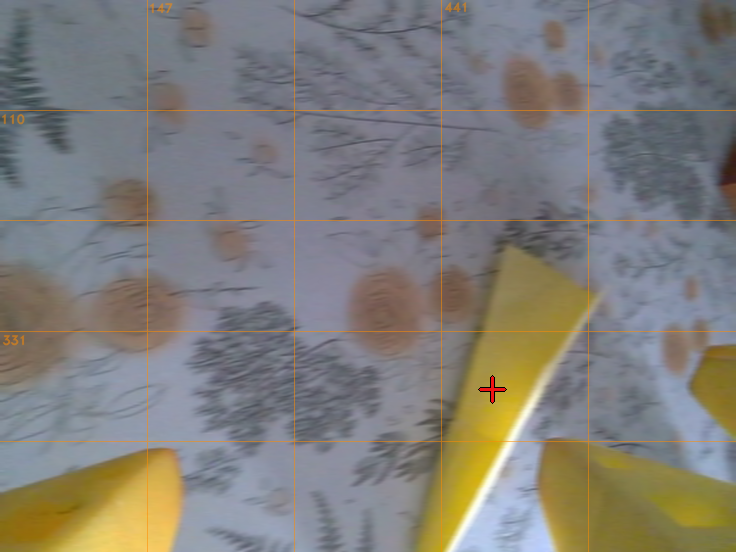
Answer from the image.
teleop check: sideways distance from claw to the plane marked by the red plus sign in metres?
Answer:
0.069 right
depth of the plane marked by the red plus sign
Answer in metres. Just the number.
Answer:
0.238
